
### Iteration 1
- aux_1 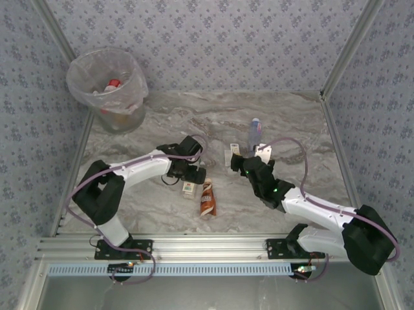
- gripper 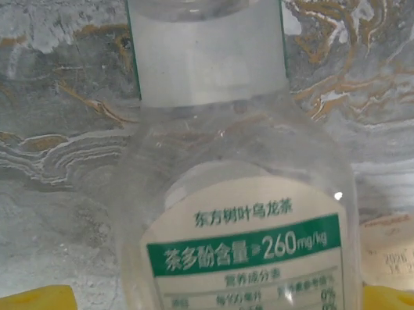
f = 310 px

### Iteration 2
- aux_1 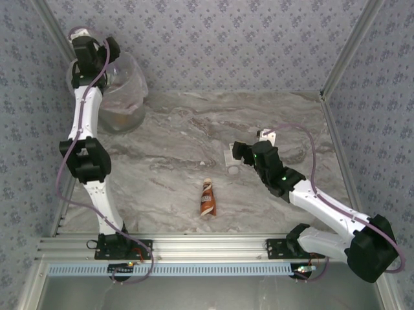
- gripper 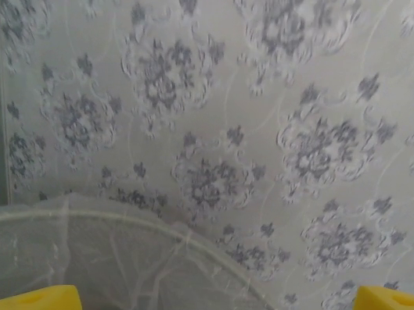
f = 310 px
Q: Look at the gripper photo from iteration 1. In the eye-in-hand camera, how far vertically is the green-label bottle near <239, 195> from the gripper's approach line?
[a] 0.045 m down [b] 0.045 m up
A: b
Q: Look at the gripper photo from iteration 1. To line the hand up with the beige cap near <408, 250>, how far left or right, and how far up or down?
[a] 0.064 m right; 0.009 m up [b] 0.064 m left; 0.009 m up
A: a
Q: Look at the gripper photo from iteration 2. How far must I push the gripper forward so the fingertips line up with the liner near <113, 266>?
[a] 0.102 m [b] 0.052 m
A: a
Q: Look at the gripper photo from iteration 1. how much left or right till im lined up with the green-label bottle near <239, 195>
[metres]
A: 0.004 m right
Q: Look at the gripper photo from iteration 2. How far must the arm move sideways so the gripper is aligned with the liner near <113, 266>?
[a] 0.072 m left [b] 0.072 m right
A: a
